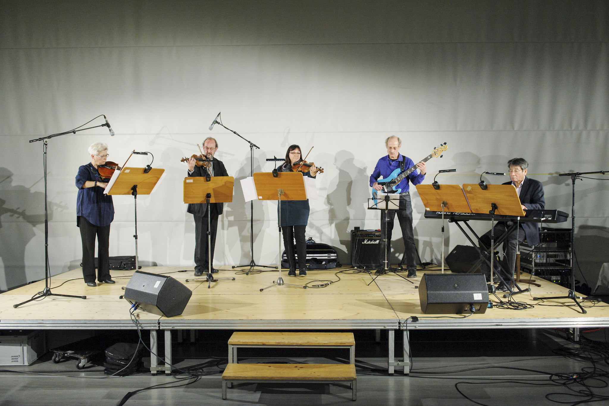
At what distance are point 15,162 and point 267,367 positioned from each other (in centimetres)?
541

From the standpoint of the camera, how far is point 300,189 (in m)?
4.17

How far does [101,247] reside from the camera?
181 inches

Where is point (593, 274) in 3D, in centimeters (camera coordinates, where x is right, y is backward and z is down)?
(425, -606, 105)

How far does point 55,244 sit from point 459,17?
270 inches

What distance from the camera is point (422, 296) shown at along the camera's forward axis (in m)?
3.37

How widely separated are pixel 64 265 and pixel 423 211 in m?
5.45

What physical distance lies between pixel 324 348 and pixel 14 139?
5.53m

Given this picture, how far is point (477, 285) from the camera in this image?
129 inches

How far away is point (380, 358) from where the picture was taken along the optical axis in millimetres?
3545

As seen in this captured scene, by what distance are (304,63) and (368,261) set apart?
3.02m

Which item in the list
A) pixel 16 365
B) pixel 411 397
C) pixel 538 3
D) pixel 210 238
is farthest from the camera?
pixel 538 3

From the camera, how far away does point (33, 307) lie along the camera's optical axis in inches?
147

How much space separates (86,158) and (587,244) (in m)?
7.52

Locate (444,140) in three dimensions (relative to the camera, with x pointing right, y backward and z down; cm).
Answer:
(206, -608, -93)

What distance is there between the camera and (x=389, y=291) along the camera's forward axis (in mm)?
4203

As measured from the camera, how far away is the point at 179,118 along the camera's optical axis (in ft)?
20.1

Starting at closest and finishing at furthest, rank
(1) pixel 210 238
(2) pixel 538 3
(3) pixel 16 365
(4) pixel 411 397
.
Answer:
(4) pixel 411 397 → (3) pixel 16 365 → (1) pixel 210 238 → (2) pixel 538 3

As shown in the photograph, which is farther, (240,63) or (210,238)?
(240,63)

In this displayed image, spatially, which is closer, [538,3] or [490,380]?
[490,380]

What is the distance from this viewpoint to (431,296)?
325cm

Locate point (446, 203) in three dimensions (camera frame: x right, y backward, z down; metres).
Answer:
(1.38, -4.00, 0.00)

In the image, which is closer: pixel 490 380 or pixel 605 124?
pixel 490 380
